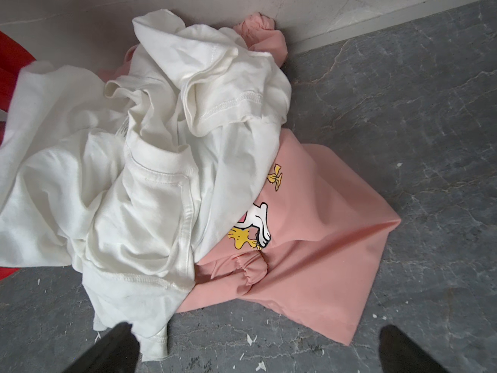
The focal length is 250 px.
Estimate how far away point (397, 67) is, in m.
0.271
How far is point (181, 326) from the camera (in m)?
0.297
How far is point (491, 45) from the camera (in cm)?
23.8
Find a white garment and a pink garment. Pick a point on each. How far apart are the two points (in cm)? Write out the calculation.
White garment: at (99, 193), depth ≈ 24.1 cm
Pink garment: at (263, 39), depth ≈ 31.7 cm
Gap across the image ≈ 23.7 cm
Depth gap = 31.7 − 24.1 = 7.6 cm
Total distance = √(gap across the image² + depth gap²) = √(23.7² + 7.6²) = 24.9 cm
